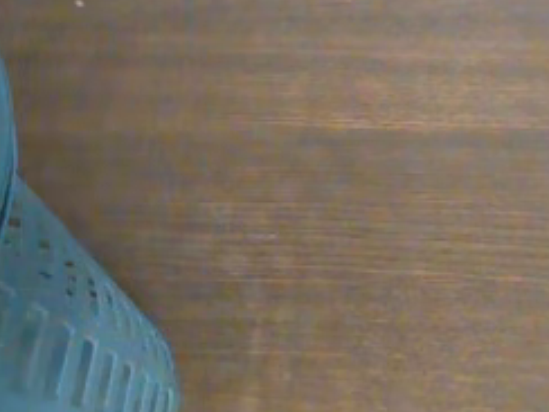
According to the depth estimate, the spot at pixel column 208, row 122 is 52.2 centimeters from the camera.
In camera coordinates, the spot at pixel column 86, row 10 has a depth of 59.0 centimeters.
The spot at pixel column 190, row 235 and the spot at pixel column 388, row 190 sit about 13.3 centimeters from each other.
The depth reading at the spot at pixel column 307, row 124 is 50.2 centimeters.
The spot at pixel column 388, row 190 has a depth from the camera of 46.8 centimeters.
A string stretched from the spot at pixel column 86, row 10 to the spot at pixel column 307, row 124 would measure 21.0 centimeters.
